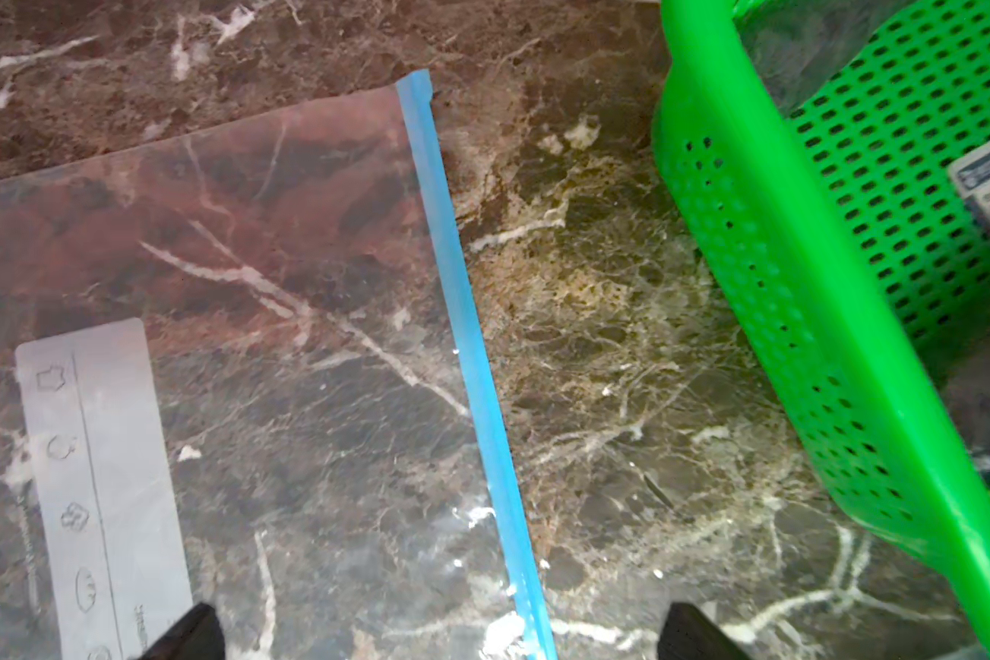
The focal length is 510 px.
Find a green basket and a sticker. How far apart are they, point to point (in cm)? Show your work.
Green basket: pixel (854, 262), depth: about 11.4 cm
Sticker: pixel (89, 398), depth: about 20.9 cm
Gap across the image: about 23.8 cm
Depth gap = 20.9 - 11.4 = 9.5 cm
Straight-line distance = sqrt(gap across the image^2 + depth gap^2) = sqrt(23.8^2 + 9.5^2) = 25.6 cm
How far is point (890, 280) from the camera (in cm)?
21.3
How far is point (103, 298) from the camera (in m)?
0.212
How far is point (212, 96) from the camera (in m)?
0.221
